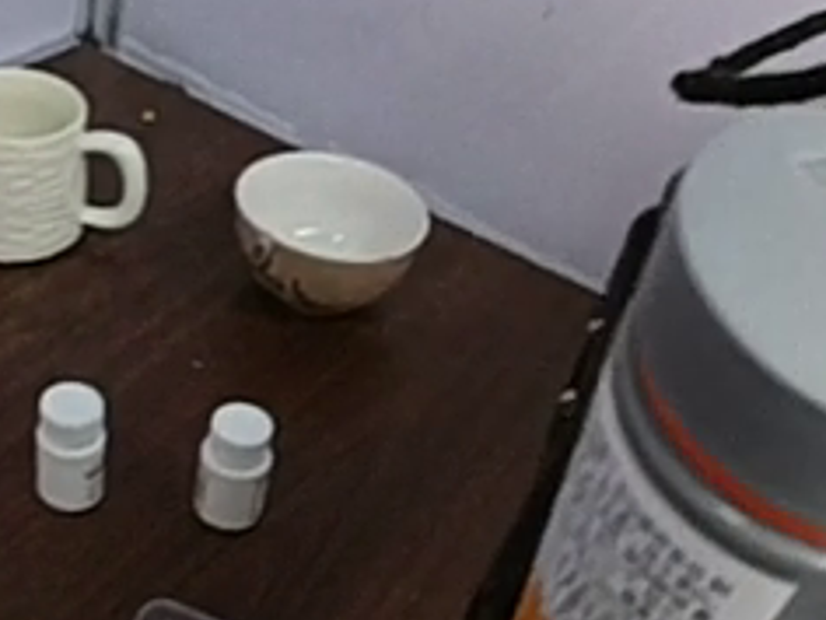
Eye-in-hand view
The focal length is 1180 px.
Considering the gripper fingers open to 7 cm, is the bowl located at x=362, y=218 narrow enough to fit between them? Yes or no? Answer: no
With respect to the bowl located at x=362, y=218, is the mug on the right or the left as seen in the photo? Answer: left
